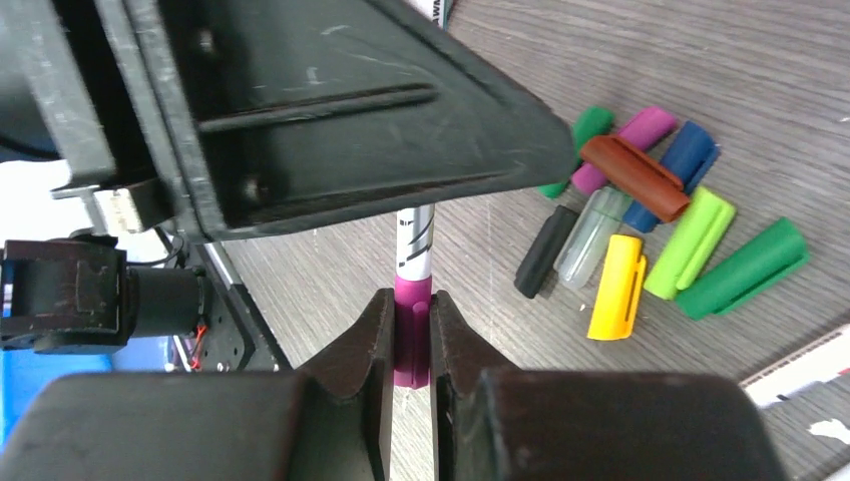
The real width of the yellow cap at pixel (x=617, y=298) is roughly 15 millimetres.
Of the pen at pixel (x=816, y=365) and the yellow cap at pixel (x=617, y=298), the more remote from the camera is the yellow cap.
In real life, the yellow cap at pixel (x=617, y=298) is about 40 millimetres long.
